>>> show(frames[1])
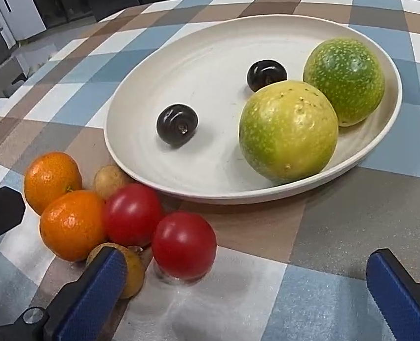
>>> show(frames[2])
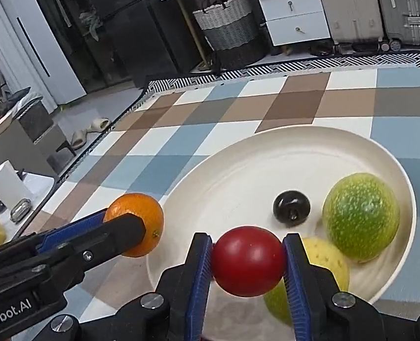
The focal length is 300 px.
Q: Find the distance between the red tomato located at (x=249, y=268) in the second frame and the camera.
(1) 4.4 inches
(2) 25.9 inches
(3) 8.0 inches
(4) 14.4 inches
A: 1
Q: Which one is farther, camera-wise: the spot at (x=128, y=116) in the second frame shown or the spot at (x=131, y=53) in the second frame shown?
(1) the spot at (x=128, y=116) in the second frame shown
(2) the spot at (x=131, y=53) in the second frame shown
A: 2
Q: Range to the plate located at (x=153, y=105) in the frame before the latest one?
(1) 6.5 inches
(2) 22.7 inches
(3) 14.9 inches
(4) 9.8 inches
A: 4
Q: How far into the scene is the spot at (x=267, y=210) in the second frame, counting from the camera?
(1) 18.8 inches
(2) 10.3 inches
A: 2
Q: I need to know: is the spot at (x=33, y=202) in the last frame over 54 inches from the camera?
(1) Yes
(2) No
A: 2
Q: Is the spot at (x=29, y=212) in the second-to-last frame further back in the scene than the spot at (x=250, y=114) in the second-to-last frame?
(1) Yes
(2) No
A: 1
